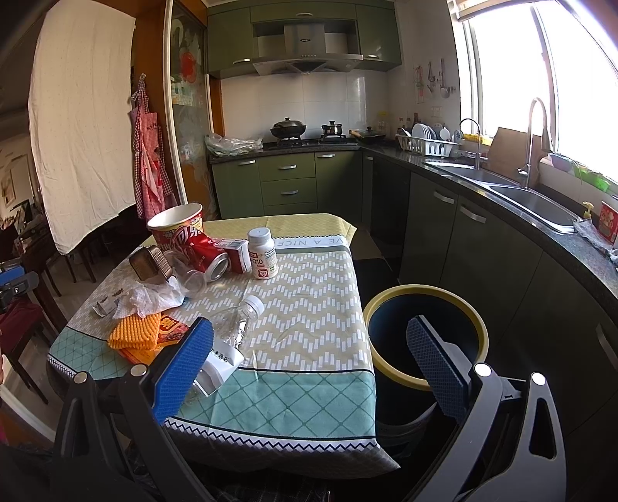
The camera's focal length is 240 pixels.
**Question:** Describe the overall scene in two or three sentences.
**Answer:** This is a kitchen with green cabinets, a dark countertop running along the back and right side, and a bright window on the right. In front is a table with a patterned cloth, with a jumble of items and litter on its left side. Dark gripper fingers with blue pads reach in from the bottom of the view.

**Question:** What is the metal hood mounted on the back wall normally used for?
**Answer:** It draws away smoke, steam and smells while someone is cooking.

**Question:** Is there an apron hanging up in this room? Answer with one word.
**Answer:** Yes

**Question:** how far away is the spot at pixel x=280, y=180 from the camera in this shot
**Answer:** 1.91 m

